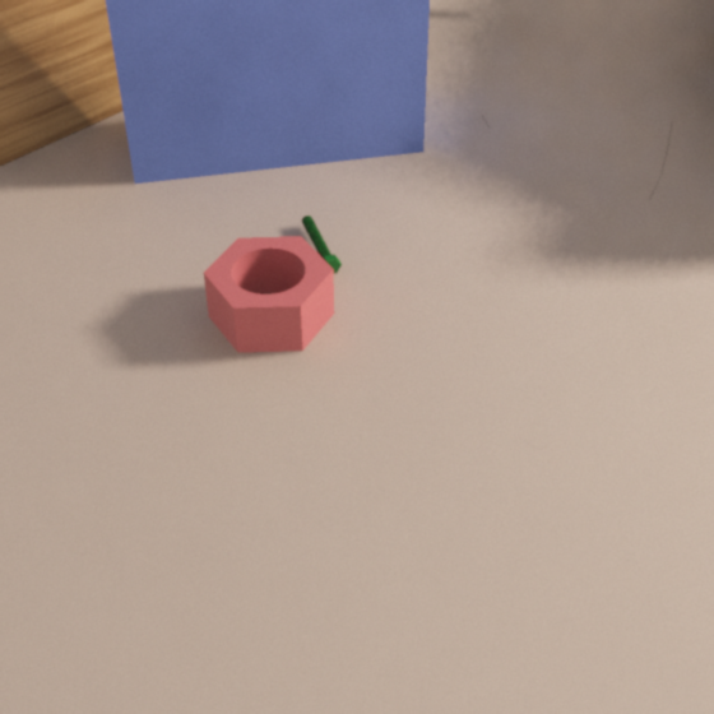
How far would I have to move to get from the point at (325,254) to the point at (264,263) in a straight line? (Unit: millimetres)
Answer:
18mm.
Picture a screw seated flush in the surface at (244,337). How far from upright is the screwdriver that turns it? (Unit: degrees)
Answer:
90°.
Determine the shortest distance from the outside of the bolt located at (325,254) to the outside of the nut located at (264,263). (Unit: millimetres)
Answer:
5mm.
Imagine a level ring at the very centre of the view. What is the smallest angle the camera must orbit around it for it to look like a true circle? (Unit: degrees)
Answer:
47°.
